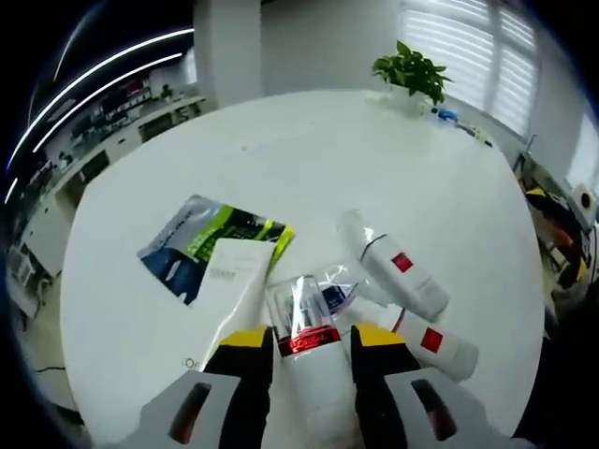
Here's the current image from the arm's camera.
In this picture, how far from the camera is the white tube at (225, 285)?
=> 14.5 centimetres
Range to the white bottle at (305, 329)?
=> 10.7 centimetres
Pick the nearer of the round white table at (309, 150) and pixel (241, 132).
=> The round white table at (309, 150)
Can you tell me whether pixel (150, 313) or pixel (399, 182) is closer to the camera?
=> Pixel (150, 313)
